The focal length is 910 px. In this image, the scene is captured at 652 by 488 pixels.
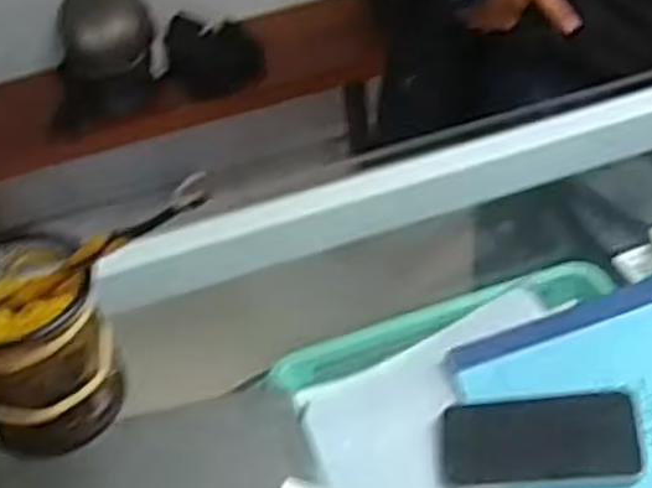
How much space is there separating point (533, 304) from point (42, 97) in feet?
5.79

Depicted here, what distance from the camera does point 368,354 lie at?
763 mm

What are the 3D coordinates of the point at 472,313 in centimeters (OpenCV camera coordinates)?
(12.5, 5.9, 77.3)

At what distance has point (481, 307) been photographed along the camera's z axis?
77.7cm

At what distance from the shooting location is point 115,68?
5.910 feet

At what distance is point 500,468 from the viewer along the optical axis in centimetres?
69.3

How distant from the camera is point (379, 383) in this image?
74.3 cm

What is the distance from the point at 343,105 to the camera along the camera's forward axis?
2200 millimetres

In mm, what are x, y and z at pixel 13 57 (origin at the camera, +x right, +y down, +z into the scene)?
(-746, -445, 2169)

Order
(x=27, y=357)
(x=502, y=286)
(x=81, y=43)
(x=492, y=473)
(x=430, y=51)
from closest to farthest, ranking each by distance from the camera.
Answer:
(x=27, y=357)
(x=492, y=473)
(x=502, y=286)
(x=430, y=51)
(x=81, y=43)

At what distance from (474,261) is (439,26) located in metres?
0.36

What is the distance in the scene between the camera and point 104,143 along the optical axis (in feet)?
5.98

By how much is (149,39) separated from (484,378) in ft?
4.46

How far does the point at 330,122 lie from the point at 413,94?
1.11 metres

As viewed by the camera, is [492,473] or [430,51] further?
[430,51]

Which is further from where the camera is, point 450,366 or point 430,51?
point 430,51

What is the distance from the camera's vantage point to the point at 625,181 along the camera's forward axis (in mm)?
851

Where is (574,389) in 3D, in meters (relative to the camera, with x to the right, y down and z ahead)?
(0.192, 0.112, 0.705)

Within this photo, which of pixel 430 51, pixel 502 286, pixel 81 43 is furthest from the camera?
pixel 81 43

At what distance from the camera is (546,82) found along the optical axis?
1076 mm

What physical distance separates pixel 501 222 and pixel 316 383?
23.9cm

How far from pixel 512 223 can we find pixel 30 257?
0.46 m

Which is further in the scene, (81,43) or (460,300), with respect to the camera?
(81,43)
